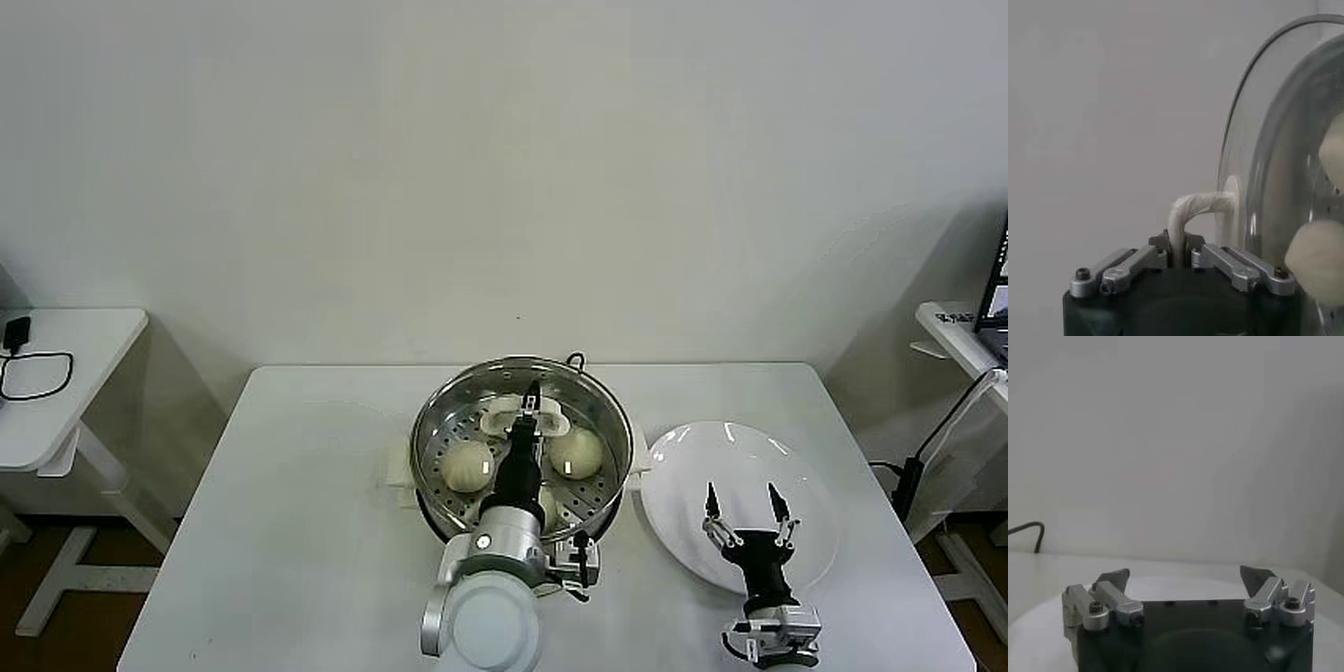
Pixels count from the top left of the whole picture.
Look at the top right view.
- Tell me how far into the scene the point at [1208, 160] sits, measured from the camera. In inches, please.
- 22.0 in
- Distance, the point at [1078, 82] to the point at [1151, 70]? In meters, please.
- 0.135 m
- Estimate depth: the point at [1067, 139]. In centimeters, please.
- 49.5 cm
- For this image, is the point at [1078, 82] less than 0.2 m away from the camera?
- no
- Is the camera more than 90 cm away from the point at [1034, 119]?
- no
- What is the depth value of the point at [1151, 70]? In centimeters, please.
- 56.0 cm
